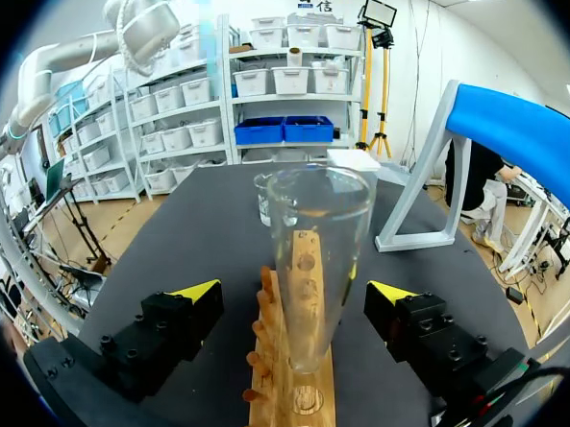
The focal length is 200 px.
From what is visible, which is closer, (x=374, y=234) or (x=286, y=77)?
(x=374, y=234)

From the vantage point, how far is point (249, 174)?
57.1cm

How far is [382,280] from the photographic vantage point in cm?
24.7

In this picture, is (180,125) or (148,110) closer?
(148,110)

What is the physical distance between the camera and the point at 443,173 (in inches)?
83.92

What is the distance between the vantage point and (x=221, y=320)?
215mm

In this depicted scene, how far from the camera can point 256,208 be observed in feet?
1.37

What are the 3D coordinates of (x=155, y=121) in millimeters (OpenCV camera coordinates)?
(-1671, -1164, 2005)

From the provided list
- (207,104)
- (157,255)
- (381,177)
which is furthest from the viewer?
(207,104)

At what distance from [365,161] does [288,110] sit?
1.89 meters

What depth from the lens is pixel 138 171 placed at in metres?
2.13

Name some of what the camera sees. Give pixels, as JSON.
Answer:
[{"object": "clear glass test tube", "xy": [315, 267]}]

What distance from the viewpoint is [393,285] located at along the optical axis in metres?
0.24

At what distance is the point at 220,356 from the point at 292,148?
2.02 meters

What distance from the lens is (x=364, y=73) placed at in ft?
4.04

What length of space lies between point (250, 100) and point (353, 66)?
108.5cm

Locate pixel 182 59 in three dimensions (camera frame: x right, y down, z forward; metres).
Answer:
(-0.951, -1.384, 1.251)

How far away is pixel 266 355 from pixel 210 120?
1958 millimetres
